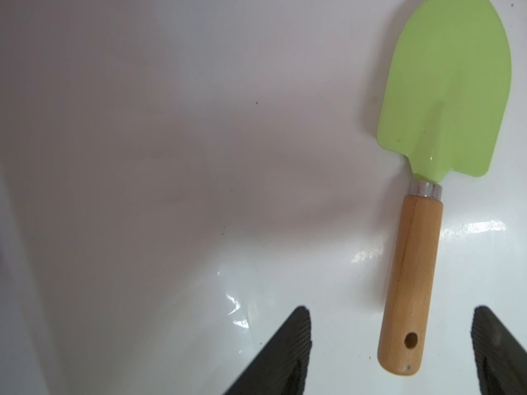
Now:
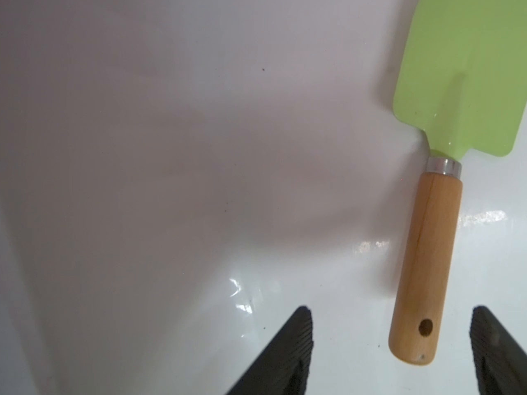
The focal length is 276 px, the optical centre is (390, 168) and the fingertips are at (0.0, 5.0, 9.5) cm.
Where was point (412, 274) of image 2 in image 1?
[398, 290]
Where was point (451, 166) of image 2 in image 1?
[432, 189]
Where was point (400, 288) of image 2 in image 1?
[388, 303]
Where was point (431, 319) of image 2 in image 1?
[415, 332]
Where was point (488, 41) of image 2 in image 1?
[463, 72]
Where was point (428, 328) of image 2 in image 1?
[414, 341]
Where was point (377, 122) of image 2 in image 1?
[362, 148]
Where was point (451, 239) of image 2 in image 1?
[433, 257]
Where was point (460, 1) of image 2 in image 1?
[436, 37]
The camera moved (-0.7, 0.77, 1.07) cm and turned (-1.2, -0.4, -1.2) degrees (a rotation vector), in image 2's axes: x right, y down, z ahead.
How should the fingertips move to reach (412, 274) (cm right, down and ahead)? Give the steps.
Same point in image 1: (398, 290)
Lens distortion: small
With the camera's turn undone = (398, 290) rotated by (1.2, 0.4, 1.2) degrees = (397, 283)
Shift in x = 397 - 412 = -15 px
Pixels from centre = 397 - 390 = 7 px
Depth = (focal length × move right - pixels from centre × move ahead) / shift = (276 × (-0.7) - 7 × 1.07) / (-15) = (-193.2 - 7.49) / (-15) = -200.69 / (-15) = 13.4 cm
Right of the camera ≈ 1.1 cm
Down from the camera ≈ 4.8 cm
Offset = (right, down, depth) - fingertips = (1.1, 4.8, 13.4) - (0.0, 5.0, 9.5) = (1.1, -0.2, 3.9) cm
Would closing now pinch that exact spot? no
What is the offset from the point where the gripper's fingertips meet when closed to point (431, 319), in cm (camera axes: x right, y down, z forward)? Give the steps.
Same point in image 1: (415, 332)
Lens distortion: small
With the camera's turn undone = (415, 332) rotated by (1.2, 0.4, 1.2) degrees = (413, 325)
Shift in x = 413 - 431 = -18 px
Pixels from centre = 413 - 390 = 23 px
Depth = (focal length × move right - pixels from centre × move ahead) / shift = (276 × (-0.7) - 23 × 1.07) / (-18) = (-193.2 - 24.61) / (-18) = -217.81 / (-18) = 12.1 cm
Right of the camera ≈ 1.8 cm
Down from the camera ≈ 6.2 cm
Offset = (right, down, depth) - fingertips = (1.8, 6.2, 12.1) - (0.0, 5.0, 9.5) = (1.8, 1.2, 2.6) cm
Would closing now pinch that exact spot? no
